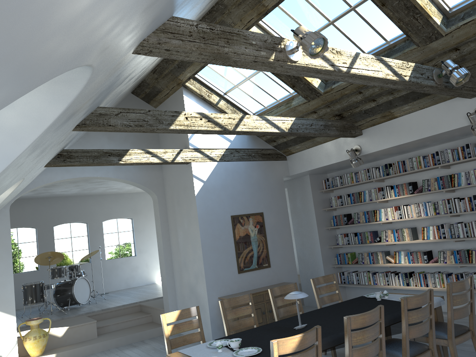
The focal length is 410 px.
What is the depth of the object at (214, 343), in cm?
393.4
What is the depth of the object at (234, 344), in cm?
371.4
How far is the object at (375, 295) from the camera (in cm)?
523.7
